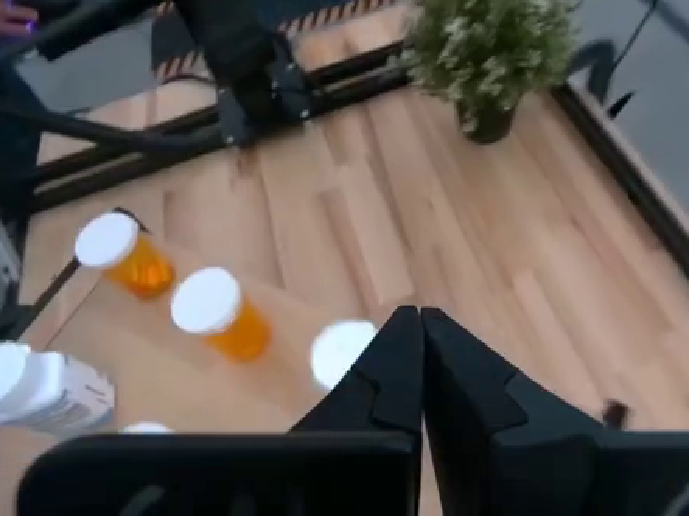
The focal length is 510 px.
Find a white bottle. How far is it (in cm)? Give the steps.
Pixel: (39, 390)
Opposite edges: (32, 427), (47, 353)
Apparent size = sqrt((47 - 32)**2 + (427 - 353)**2) = 76 px
True size ~ 4.8 cm
Distance from the camera = focal length * true size / apparent size = 510 * 4.8 / 76 = 32.2 cm
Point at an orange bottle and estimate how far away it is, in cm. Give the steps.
Pixel: (115, 249)
Opposite edges: (84, 228), (173, 280)
Apparent size = sqrt((173 - 84)**2 + (280 - 228)**2) = 103 px
True size ~ 7.6 cm
Distance from the camera = focal length * true size / apparent size = 510 * 7.6 / 103 = 37.6 cm
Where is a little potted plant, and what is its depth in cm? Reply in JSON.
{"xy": [492, 33], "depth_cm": 47.4}
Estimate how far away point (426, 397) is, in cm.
8.8
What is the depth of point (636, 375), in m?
0.451
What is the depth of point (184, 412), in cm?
35.2
